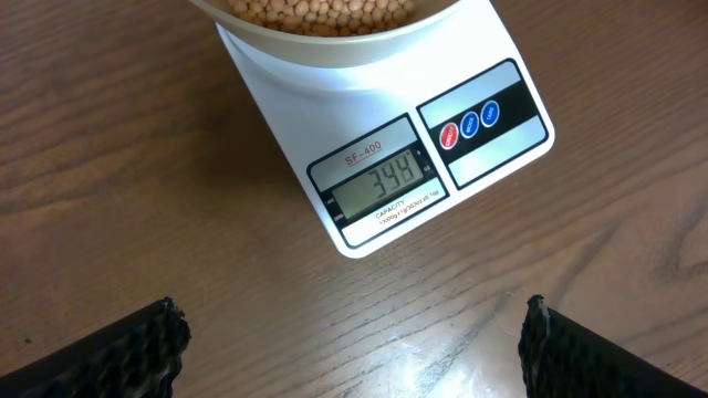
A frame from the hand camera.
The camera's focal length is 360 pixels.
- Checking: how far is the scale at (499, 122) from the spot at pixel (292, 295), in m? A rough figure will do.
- 0.16m
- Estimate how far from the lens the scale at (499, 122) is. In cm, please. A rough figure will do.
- 22cm
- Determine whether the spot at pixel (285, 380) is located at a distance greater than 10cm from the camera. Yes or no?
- yes
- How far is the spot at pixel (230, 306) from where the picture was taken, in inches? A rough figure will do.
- 8in
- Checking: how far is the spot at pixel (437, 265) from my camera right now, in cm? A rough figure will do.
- 22cm
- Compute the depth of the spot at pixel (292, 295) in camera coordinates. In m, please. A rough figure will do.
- 0.22m
